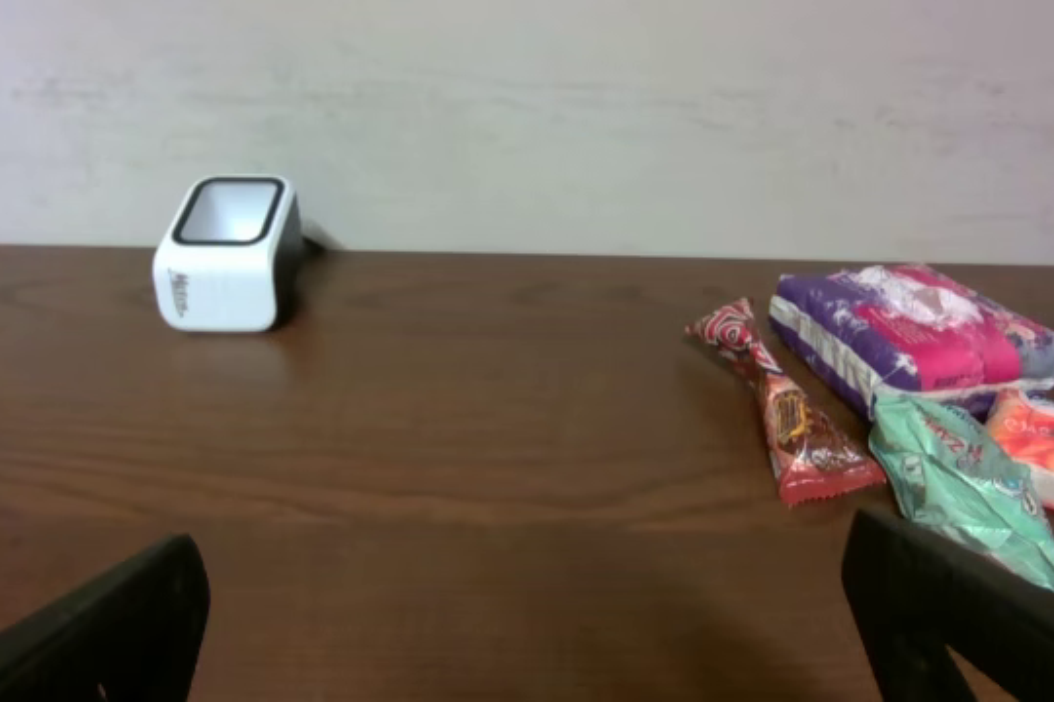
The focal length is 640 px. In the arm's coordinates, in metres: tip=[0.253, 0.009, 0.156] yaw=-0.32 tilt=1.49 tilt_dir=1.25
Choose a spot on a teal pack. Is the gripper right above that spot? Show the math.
Teal pack: at (965, 488)
Where the gripper would land: below the picture
Error right in the picture ≈ 0.216 m
Error up in the picture ≈ 0.160 m
Picture right, in the arm's axes = (cos(yaw), sin(yaw)) = (cos(-0.32), sin(-0.32)) = (0.949, -0.315)
Picture up, in the arm's axes = (-sin(yaw), cos(yaw)) = (0.315, 0.949)
Move = error right · picture right + error up · picture up = 0.216 · (0.949, -0.315) + 0.160 · (0.315, 0.949) = (0.255, 0.084) m
Goal = tip + move = (0.253, 0.009) + (0.255, 0.084) = (0.508, 0.093) m
Distance to move = √(0.255² + 0.084²) = 0.268 m
Lined up (within 0.02 m)? 0.268 ≥ 0.02, so no
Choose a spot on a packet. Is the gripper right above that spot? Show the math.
Packet: at (820, 467)
Where the gripper would land: below the picture
Error right in the picture ≈ 0.166 m
Error up in the picture ≈ 0.195 m
Picture right, in the arm's axes = (cos(yaw), sin(yaw)) = (cos(-0.32), sin(-0.32)) = (0.949, -0.315)
Picture up, in the arm's axes = (-sin(yaw), cos(yaw)) = (0.315, 0.949)
Move = error right · picture right + error up · picture up = 0.166 · (0.949, -0.315) + 0.195 · (0.315, 0.949) = (0.219, 0.133) m
Goal = tip + move = (0.253, 0.009) + (0.219, 0.133) = (0.472, 0.142) m
Distance to move = √(0.219² + 0.133²) = 0.256 m
Lined up (within 0.02 m)? 0.256 ≥ 0.02, so no
